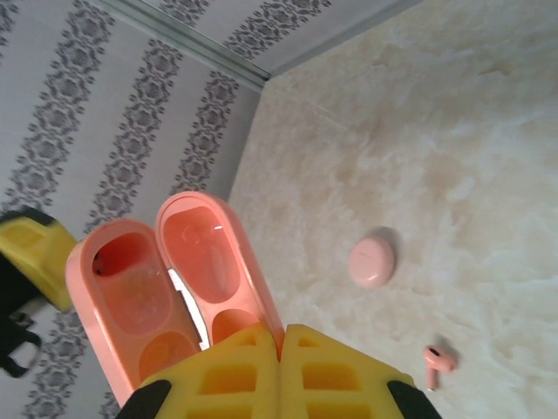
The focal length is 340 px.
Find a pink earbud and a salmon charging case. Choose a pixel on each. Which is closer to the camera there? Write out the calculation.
Pink earbud: pixel (438, 361), depth ≈ 24.4 cm
Salmon charging case: pixel (166, 292), depth ≈ 9.3 cm
Comparison: 9.3 < 24.4
Closer: salmon charging case
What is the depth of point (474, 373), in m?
0.233
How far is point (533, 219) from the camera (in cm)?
22.9
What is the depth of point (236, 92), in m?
0.777
